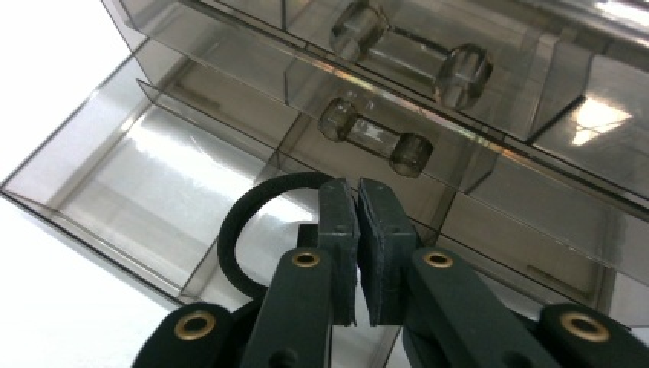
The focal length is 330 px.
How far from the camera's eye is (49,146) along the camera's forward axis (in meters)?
0.153

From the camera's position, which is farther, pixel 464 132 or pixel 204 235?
pixel 204 235

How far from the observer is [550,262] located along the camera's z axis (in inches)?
5.68

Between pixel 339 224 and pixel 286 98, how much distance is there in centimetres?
6.3

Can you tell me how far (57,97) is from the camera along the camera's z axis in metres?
0.165

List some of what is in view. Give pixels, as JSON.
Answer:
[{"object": "black elastic hair band", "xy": [253, 223]}, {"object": "clear dumbbell-shaped handle", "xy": [375, 141]}]

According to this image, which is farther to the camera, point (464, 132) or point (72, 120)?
point (72, 120)

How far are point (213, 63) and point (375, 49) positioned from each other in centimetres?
7.9

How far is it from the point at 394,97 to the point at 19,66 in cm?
19.6

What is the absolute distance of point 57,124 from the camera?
6.23 inches

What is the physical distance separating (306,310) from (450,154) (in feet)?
0.225

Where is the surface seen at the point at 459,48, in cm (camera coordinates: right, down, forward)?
(2.9, -2.9, 7.0)

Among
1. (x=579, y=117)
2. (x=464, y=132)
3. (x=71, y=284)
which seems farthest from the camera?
(x=71, y=284)

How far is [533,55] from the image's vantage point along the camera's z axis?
65 mm

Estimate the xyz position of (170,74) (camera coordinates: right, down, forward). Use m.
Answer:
(-0.078, -0.055, 0.168)

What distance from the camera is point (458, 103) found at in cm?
7.1

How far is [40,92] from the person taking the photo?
0.541ft

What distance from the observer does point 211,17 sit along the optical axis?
10.6 centimetres
